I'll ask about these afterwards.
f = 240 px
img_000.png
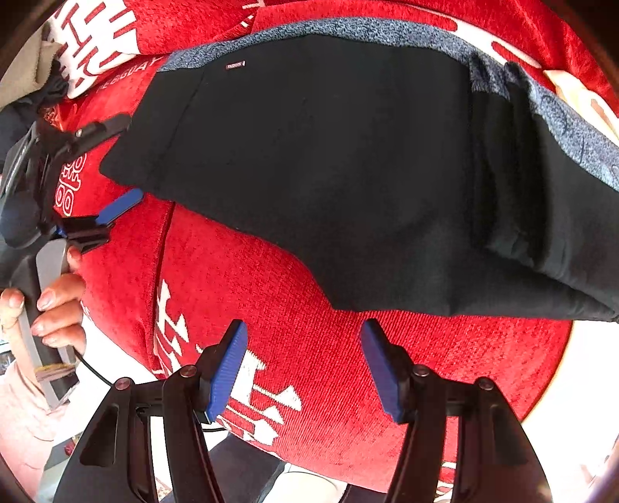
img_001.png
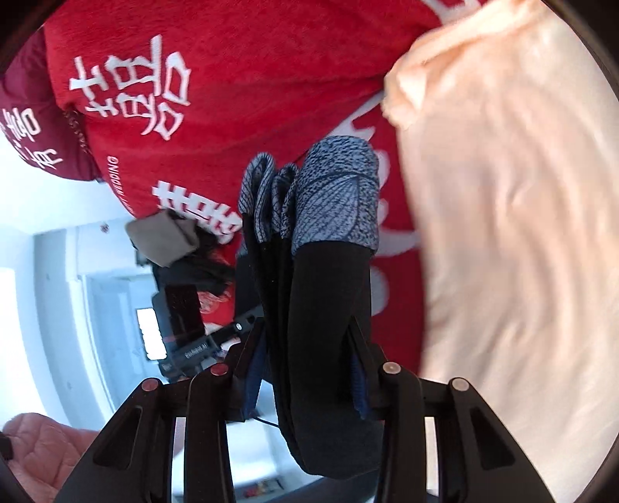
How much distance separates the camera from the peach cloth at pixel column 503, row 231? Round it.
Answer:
roughly 0.12m
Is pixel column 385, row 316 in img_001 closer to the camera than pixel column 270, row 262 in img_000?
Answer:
no
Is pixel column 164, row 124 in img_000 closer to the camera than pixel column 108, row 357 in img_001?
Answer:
yes
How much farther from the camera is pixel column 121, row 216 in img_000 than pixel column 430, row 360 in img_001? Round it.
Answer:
0.05m
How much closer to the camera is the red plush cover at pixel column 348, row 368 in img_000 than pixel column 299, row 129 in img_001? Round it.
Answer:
0.15m
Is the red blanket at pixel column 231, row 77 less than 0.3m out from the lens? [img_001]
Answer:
yes
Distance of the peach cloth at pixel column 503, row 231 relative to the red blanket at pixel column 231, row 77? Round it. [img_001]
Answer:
roughly 0.29m
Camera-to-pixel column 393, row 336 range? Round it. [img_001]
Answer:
roughly 0.21m
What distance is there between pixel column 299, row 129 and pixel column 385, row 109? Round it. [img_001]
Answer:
roughly 0.12m
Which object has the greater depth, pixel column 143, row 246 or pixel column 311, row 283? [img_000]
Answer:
pixel column 143, row 246
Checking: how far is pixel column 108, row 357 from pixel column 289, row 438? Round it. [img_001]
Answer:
roughly 3.60m
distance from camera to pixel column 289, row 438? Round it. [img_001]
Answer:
roughly 0.11m
